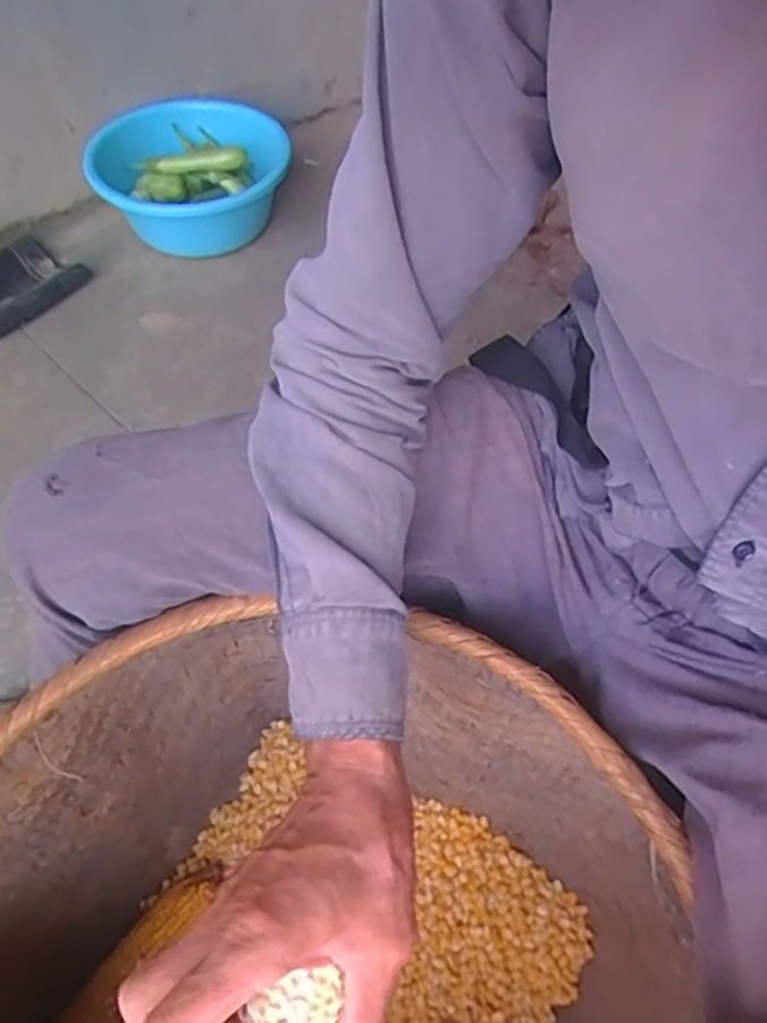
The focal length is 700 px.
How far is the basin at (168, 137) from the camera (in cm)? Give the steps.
Edges: (82, 162), (291, 162)
Real size ≈ 40.3 cm
Apparent size = 291 - 82 = 209 px
Distance from the camera = focal length × real size / apparent size = 700 × 40.3 / 209 = 135.0 cm
